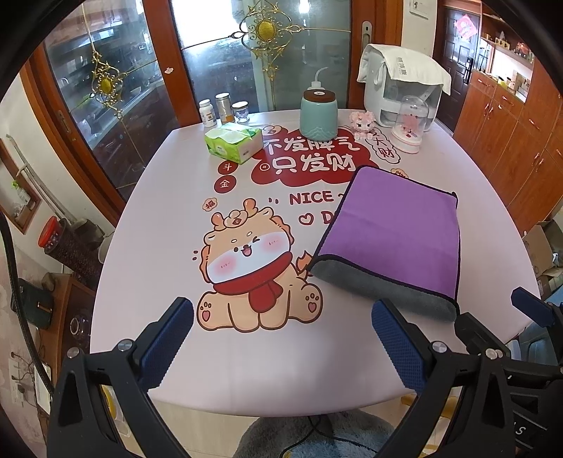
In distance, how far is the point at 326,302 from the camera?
0.330 m

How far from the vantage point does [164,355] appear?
0.075m

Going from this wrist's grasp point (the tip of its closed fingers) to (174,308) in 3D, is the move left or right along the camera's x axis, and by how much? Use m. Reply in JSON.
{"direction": "left", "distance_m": 0.052}

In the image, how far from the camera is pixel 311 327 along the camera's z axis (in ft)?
1.020

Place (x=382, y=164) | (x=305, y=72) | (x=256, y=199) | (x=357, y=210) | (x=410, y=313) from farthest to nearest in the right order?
(x=305, y=72)
(x=382, y=164)
(x=256, y=199)
(x=357, y=210)
(x=410, y=313)

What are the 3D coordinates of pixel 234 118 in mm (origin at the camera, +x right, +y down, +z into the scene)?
(-164, -436, 691)

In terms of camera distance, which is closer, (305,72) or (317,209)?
(317,209)

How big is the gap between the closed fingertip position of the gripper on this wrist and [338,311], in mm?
226

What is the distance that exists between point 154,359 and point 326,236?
1.174 feet

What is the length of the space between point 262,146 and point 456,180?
1.922 feet

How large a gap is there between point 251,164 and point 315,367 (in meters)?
0.479

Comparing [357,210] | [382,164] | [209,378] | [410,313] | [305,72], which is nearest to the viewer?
[209,378]

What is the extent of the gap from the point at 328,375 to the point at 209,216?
378 millimetres

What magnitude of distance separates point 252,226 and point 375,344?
1.012ft

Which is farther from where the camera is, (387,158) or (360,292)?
(387,158)

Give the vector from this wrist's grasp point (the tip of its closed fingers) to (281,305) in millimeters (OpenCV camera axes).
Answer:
(3, 71, 204)

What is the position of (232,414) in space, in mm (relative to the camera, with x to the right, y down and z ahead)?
(-72, 264, 241)

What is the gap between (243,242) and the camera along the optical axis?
1.328ft

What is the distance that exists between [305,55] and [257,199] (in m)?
0.597

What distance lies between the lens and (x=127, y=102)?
25.33 inches

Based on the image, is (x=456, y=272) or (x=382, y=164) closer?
(x=456, y=272)

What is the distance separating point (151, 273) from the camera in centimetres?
38.1

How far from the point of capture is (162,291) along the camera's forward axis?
14.13 inches

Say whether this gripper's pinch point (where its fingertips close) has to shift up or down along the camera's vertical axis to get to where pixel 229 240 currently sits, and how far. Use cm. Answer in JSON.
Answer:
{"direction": "up", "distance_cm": 3.1}

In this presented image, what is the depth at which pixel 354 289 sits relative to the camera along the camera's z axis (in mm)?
324

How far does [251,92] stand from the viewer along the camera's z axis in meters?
0.688

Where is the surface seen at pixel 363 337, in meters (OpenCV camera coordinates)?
(0.129, 0.152, 0.293)
